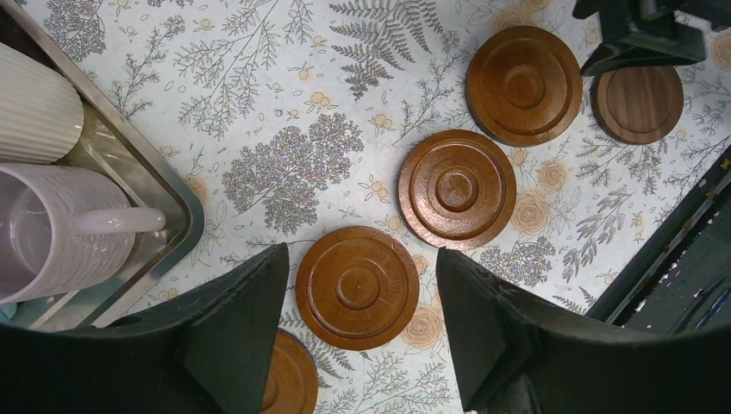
the metal tray at column 113, row 151 → the coaster at column 356, row 289 length: 24.3 cm
object width the coaster at column 356, row 289: 10.9 cm
camera-to-white ribbed cup at column 41, row 111 distance: 26.7 cm
